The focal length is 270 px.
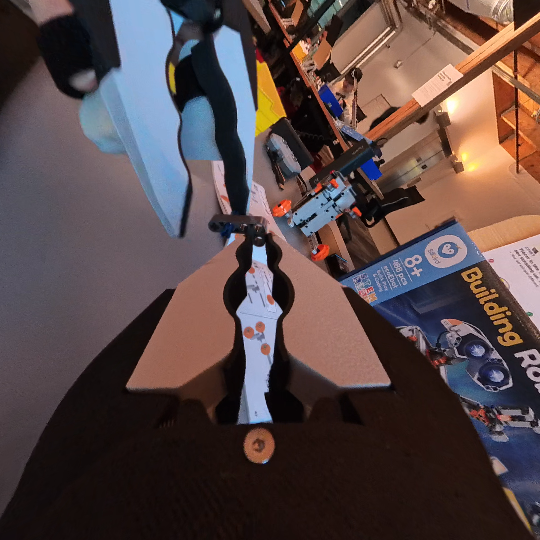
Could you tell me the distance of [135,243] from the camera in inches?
9.08

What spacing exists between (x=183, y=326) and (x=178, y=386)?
0.02m

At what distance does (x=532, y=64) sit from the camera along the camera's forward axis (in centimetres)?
398.7

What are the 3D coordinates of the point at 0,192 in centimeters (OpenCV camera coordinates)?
(-17.6, -5.2, 16.9)

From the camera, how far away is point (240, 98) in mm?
140

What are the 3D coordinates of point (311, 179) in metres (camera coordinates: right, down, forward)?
(0.122, -0.267, 0.773)

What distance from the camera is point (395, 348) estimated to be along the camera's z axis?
0.07 metres

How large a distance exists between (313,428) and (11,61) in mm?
323

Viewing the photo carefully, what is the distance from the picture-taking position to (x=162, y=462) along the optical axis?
0.05 metres

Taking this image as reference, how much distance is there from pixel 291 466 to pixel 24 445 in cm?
15.7

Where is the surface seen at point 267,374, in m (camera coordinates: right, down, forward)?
(-0.003, 0.106, 0.279)

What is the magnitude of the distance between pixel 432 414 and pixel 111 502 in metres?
0.06

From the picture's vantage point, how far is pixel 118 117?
0.318 feet

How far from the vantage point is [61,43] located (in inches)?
3.94

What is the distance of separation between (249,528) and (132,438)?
0.03m

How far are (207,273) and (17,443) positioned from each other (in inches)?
5.14

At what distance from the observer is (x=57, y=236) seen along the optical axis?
184 millimetres

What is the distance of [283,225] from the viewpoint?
1.603 ft
